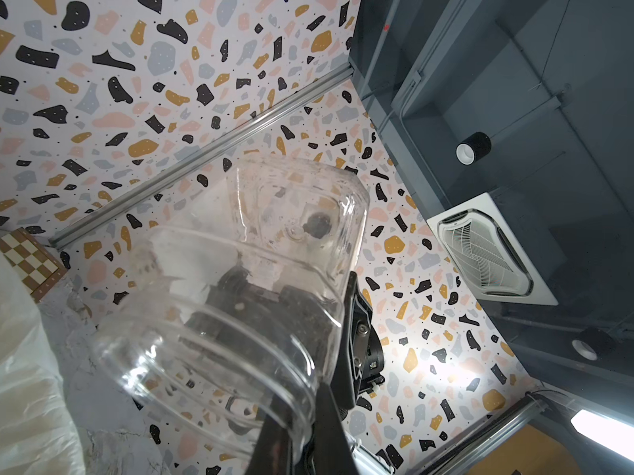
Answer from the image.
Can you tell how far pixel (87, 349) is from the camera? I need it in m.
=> ~0.56 meters
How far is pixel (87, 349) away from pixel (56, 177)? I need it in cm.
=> ~35 centimeters
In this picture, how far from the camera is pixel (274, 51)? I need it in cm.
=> ~62 centimeters
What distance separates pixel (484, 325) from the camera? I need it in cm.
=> ~82 centimeters
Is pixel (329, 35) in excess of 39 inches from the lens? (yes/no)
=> no
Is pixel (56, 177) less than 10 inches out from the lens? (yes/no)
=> no
